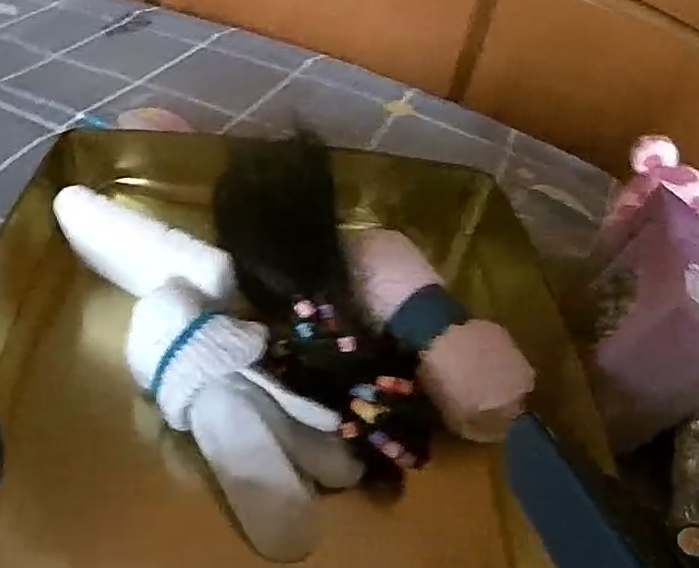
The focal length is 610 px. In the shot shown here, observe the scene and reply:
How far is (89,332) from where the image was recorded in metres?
0.282

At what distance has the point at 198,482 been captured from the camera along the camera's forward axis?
23.9 centimetres

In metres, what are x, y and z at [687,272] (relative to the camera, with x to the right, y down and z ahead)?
(0.164, -0.002, 0.257)

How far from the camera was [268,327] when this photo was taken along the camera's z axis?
264 mm

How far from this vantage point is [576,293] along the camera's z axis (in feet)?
1.160

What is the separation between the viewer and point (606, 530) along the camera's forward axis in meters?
0.078

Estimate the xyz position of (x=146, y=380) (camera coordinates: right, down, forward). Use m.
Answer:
(-0.083, 0.042, 0.240)

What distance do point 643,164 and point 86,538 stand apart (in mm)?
378

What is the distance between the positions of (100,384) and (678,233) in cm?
29.5

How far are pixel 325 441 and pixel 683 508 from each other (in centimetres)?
17.5

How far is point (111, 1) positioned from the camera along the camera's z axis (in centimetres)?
60.5

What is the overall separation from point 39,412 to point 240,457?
97mm

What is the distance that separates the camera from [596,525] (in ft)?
0.264

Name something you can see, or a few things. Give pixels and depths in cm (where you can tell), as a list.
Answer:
- dark band (425, 314)
- gold tray (33, 333): 27.0 cm

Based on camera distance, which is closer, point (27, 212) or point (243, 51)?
point (27, 212)

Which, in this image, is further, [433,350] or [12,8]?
[12,8]

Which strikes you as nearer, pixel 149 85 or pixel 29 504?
pixel 29 504

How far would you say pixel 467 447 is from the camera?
0.934ft
